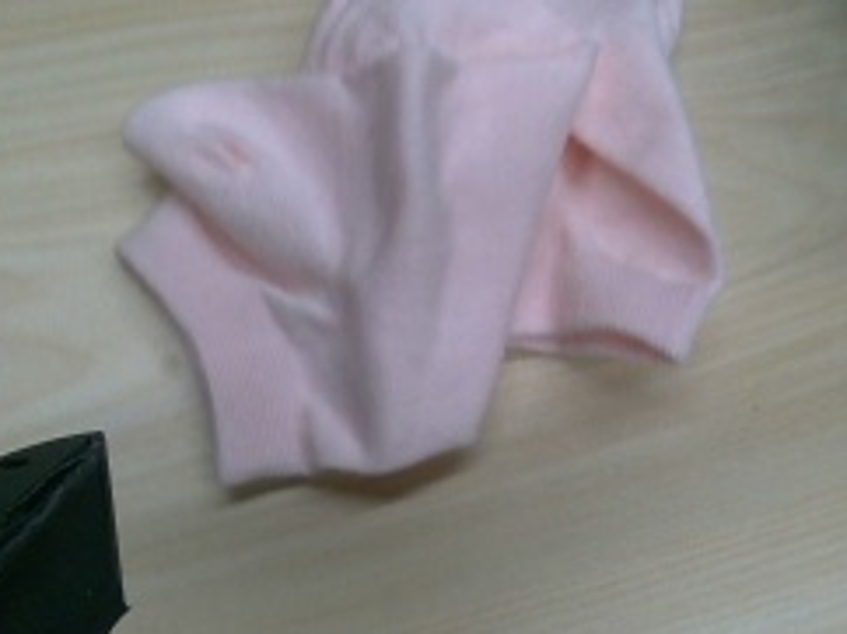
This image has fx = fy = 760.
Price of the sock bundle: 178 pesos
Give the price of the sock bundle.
178 pesos
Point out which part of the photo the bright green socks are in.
The socks are pink, not green.
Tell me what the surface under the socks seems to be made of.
It seems to be made of light wood or a wood-look material.
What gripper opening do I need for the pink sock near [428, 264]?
3.7 inches
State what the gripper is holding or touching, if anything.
The gripper doesn't appear to be holding or touching anything.
